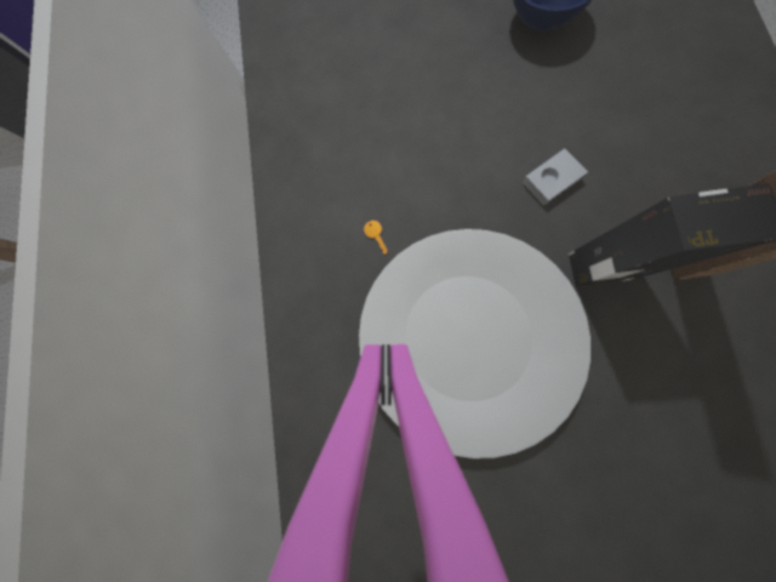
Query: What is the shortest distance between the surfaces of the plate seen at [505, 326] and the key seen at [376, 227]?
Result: approx. 2.6 cm
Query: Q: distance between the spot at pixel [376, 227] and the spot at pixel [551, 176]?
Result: approx. 23.6 cm
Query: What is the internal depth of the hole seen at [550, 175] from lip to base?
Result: approx. 0.9 cm
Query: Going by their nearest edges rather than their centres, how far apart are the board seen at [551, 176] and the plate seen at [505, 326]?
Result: approx. 6.6 cm
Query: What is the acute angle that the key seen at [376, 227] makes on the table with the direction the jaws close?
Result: approx. 54°
